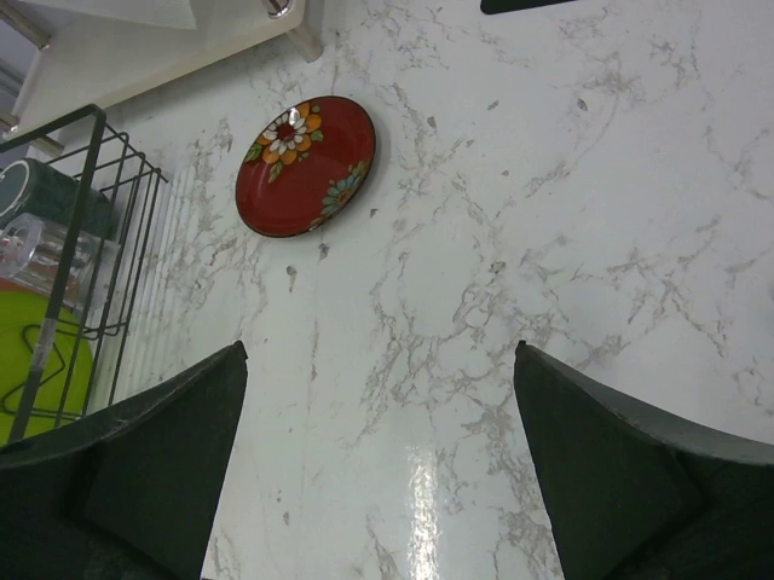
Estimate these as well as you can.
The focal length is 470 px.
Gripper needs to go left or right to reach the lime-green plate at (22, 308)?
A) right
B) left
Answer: B) left
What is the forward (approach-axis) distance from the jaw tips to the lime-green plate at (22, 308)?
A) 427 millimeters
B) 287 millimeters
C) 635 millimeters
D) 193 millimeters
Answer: D) 193 millimeters
